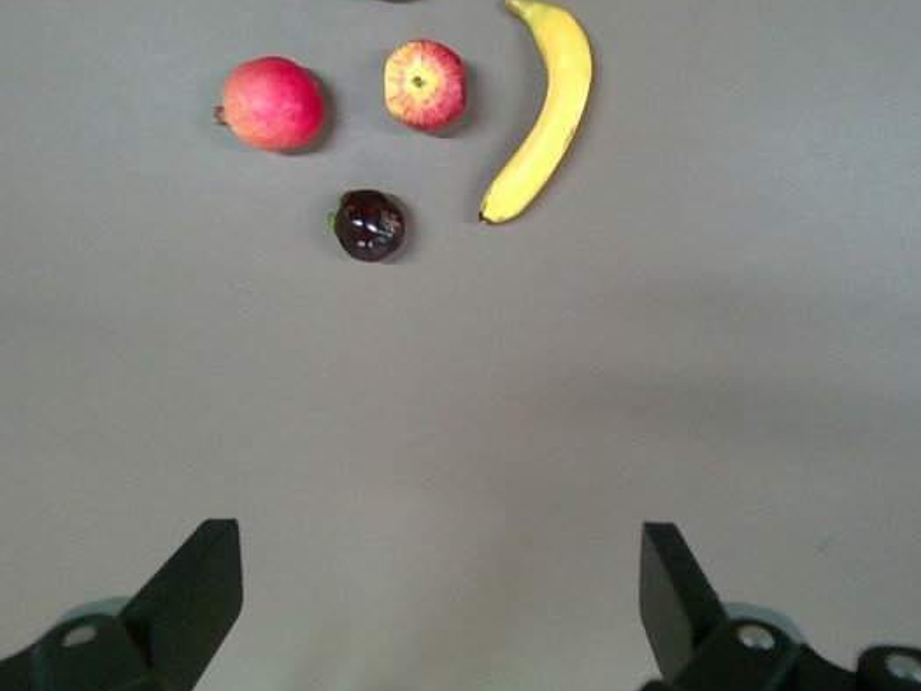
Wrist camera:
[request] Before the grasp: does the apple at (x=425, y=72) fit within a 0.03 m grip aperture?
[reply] No.
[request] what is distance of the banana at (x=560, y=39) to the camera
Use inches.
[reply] 21.4 in.
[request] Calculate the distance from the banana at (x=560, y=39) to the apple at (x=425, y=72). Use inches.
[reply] 4.5 in.
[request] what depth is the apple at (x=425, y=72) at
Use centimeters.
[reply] 52.7 cm.
